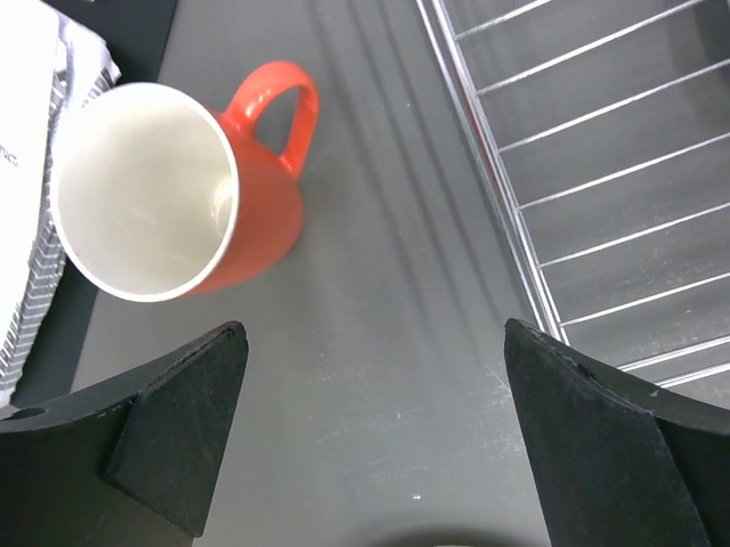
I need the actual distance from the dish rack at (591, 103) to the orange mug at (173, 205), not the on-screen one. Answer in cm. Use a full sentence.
The dish rack at (591, 103) and the orange mug at (173, 205) sit about 22.5 centimeters from each other.

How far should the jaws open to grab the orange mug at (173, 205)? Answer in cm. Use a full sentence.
To grasp the orange mug at (173, 205), the gripper must open about 7.6 centimeters.

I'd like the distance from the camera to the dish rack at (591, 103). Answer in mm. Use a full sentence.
Looking through the camera, the dish rack at (591, 103) is about 228 millimeters away.

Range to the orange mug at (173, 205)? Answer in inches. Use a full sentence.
The camera sees the orange mug at (173, 205) at a depth of 9.3 inches.

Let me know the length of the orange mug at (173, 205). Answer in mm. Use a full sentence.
In the real world, the longest dimension of the orange mug at (173, 205) is about 114 millimeters.

